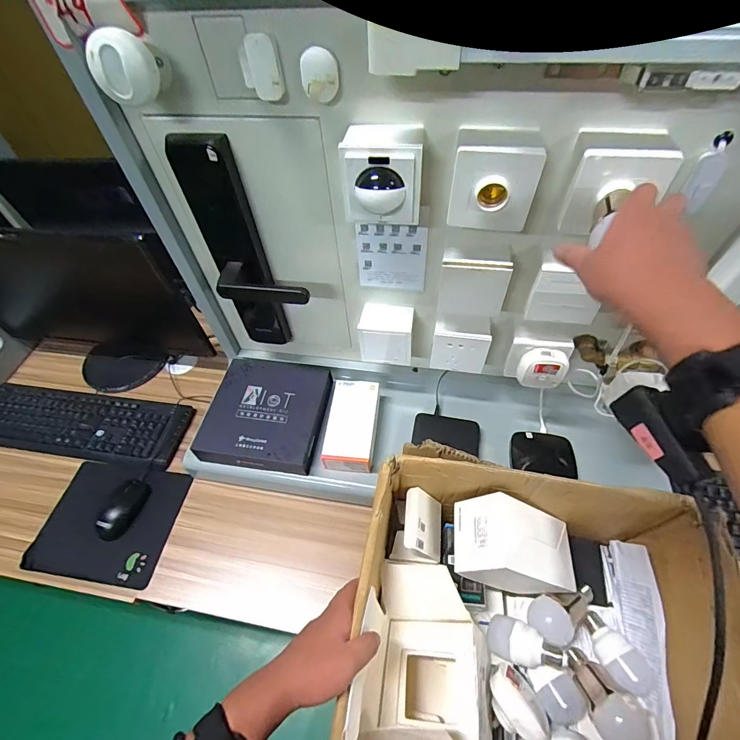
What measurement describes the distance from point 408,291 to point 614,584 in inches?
21.14

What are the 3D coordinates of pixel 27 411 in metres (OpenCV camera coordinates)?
(-0.724, 0.087, 0.825)

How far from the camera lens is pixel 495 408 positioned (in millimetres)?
736

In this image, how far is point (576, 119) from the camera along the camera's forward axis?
40.0 cm

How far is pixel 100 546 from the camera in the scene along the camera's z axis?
752 mm

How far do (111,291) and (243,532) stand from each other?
36.29 inches

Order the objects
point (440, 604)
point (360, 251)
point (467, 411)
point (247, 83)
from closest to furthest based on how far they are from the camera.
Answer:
point (247, 83)
point (440, 604)
point (360, 251)
point (467, 411)

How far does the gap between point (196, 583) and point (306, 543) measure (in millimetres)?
197

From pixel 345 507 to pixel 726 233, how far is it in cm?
72.2

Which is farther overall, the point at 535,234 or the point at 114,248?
the point at 114,248

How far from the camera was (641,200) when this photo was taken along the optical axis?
12.92 inches

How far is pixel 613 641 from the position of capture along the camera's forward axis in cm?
51.0

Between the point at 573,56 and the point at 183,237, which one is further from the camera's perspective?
the point at 183,237

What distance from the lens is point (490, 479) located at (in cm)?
50.7

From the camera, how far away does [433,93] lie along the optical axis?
0.40m

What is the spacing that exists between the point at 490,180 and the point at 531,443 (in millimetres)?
453

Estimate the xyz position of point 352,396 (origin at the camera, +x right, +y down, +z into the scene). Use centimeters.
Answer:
(-3.2, 4.9, 71.3)

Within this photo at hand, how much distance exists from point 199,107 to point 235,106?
4.3cm

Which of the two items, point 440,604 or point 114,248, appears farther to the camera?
point 114,248

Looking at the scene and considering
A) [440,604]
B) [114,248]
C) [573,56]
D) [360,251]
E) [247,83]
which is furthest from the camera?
[114,248]

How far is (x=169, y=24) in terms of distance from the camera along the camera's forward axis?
1.313 feet

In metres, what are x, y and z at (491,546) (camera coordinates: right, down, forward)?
(0.151, 0.220, 0.487)

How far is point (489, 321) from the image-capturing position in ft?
2.06
